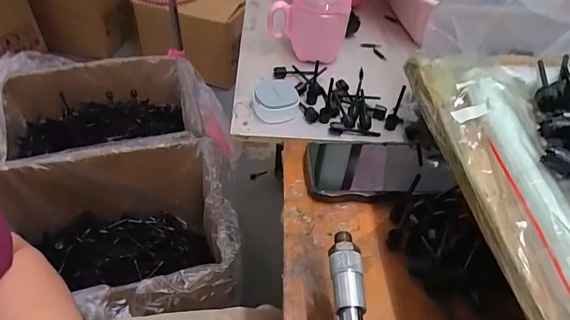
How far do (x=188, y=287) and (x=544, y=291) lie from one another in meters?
0.514

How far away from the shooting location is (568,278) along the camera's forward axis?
200mm

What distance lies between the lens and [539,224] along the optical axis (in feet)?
0.735

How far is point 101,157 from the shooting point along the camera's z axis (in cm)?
78.9

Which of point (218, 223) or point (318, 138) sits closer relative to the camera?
point (318, 138)

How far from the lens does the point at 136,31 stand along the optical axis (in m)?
1.667

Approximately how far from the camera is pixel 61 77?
1.017 metres

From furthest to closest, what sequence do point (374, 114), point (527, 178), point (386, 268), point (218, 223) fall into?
point (218, 223)
point (374, 114)
point (386, 268)
point (527, 178)

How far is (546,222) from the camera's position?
22.2 cm

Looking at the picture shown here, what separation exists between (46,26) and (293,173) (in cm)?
171.3

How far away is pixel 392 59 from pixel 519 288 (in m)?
0.510

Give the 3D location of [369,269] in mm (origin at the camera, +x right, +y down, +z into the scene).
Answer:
(76, 99, 361)

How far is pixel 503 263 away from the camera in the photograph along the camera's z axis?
225mm

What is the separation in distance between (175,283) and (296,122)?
32.0 centimetres

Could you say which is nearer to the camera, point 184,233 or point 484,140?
point 484,140

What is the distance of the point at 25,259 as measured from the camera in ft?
1.040

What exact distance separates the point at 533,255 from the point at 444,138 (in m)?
0.108

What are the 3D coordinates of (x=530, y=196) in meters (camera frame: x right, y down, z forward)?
(0.145, 0.021, 0.237)

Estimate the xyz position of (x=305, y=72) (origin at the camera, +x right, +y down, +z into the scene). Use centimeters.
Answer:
(2.9, -12.2, 56.3)

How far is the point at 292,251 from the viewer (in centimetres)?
37.5

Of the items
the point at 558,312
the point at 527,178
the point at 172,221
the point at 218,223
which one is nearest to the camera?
the point at 558,312

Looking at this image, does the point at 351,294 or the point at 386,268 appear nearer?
the point at 351,294

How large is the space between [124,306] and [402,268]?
44.8cm
